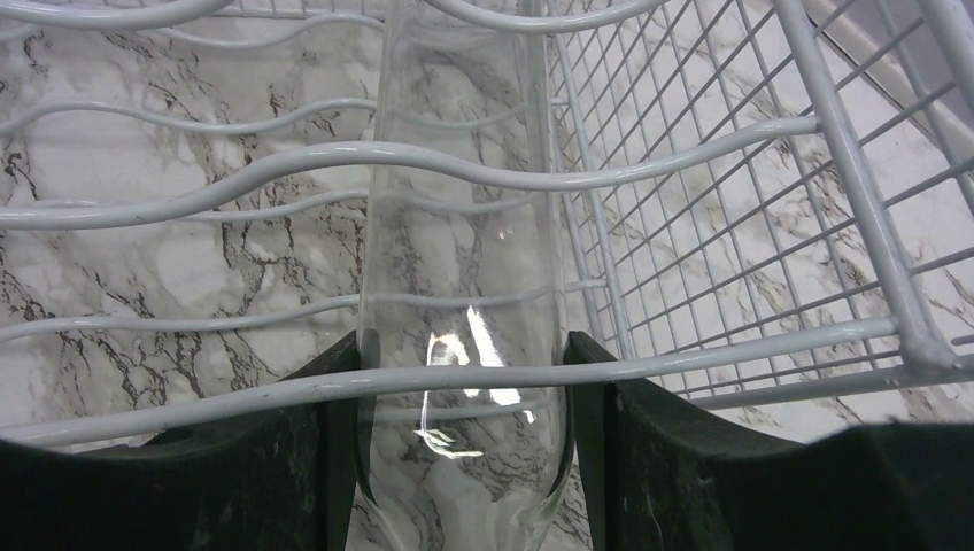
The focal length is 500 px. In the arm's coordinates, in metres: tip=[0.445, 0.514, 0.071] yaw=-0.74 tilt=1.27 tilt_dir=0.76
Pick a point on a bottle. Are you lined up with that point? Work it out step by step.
Bottle: pixel (461, 450)
Going straight down, the gripper lands at: (472, 341)
Error right in the picture ≈ -0.007 m
Error up in the picture ≈ -0.032 m
Picture right, in the arm's axes = (cos(yaw), sin(yaw)) = (cos(-0.74), sin(-0.74)) = (0.738, -0.674)
Picture up, in the arm's axes = (-sin(yaw), cos(yaw)) = (0.674, 0.738)
Move = error right * picture right + error up * picture up = -0.007 * (0.738, -0.674) + (-0.032) * (0.674, 0.738) = (-0.027, -0.019) m
Target = tip + move = (0.445, 0.514) + (-0.027, -0.019) = (0.418, 0.495) m
Distance to move = sqrt((-0.027)^2 + (-0.019)^2) = 0.033 m
Lined up (within 0.02 m)? 0.033 >= 0.02, so no
